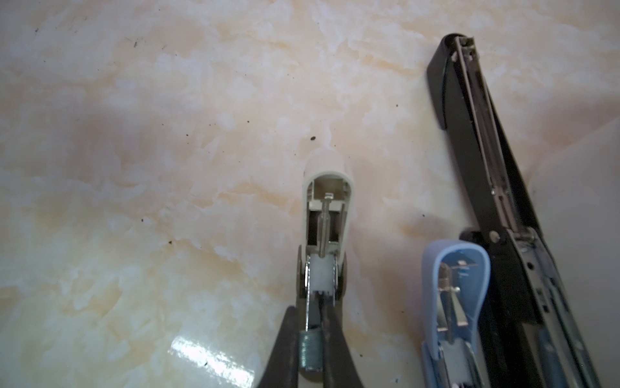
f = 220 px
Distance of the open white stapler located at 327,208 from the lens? Approx. 3.6 inches
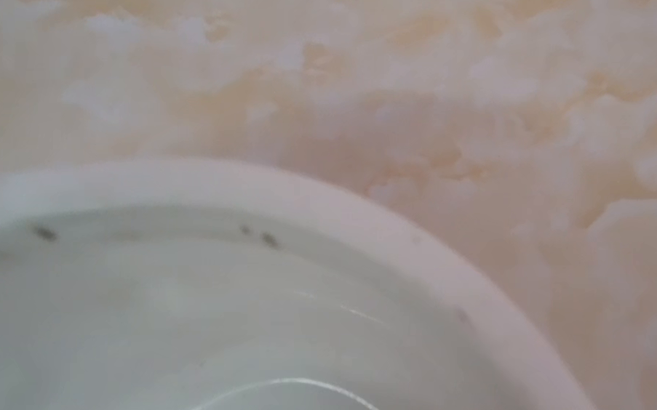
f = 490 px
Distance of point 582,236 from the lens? Approx. 4.4 inches
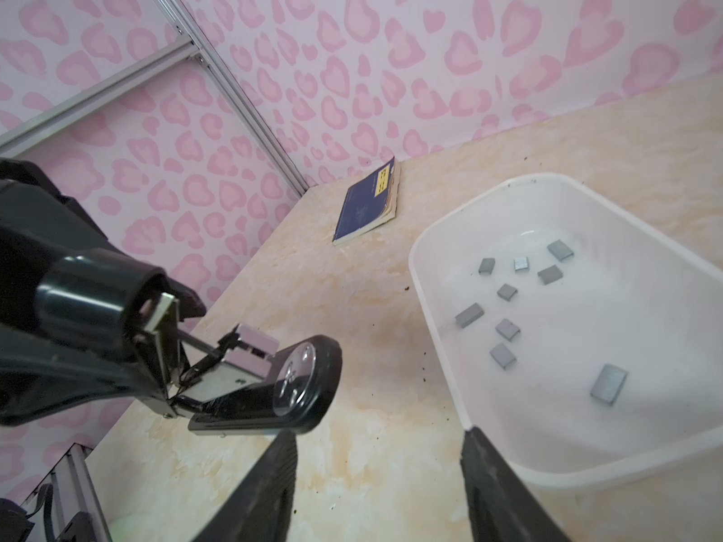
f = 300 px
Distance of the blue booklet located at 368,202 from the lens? Approx. 22.6 inches
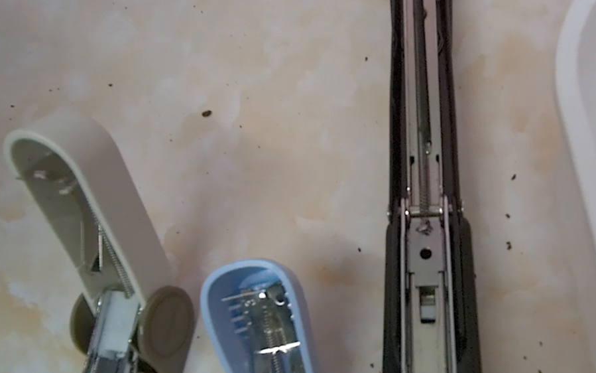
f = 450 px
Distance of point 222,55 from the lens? Approx. 9.3 inches
